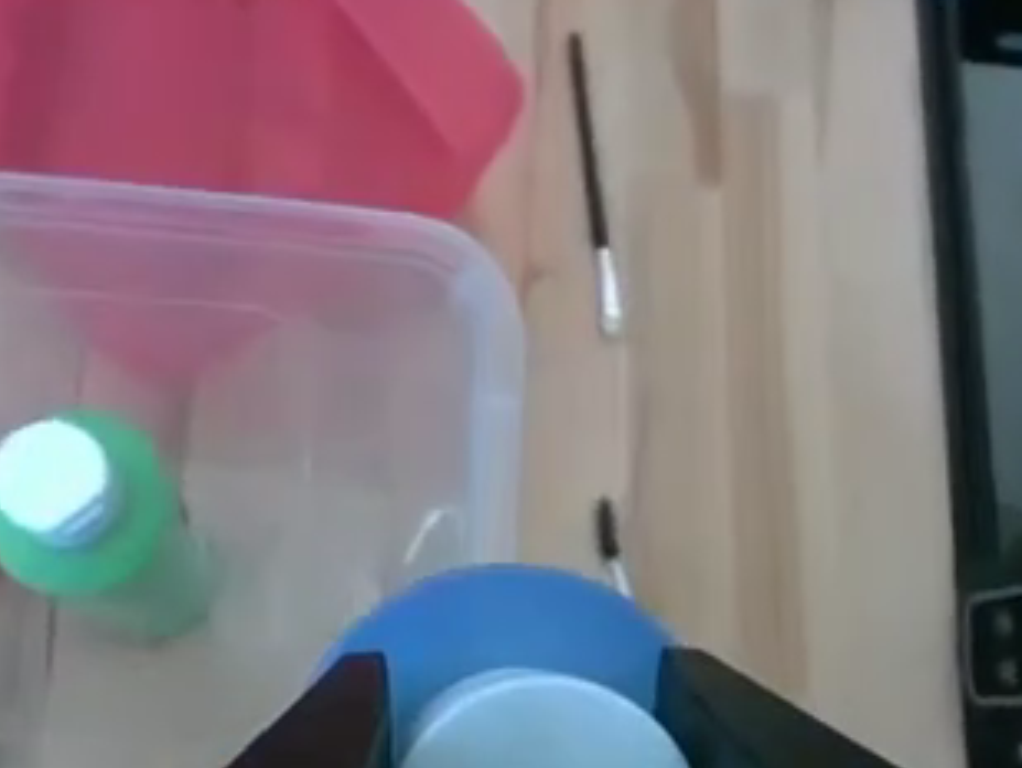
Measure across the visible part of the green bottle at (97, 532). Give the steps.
Real size: about 4.7 cm
Edge pixels: (8, 571), (181, 497)
Apparent size = sqrt((181 - 8)^2 + (571 - 497)^2) = 188 px
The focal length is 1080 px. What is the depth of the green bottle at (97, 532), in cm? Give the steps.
Depth = focal length * real size / apparent size = 1080 * 4.7 / 188 = 27.0 cm
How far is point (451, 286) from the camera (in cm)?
29.8
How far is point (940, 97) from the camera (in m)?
0.50
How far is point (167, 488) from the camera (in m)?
0.28
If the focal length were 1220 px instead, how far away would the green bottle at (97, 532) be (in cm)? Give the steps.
Depth = focal length * real size / apparent size = 1220 * 4.7 / 188 = 30.5 cm
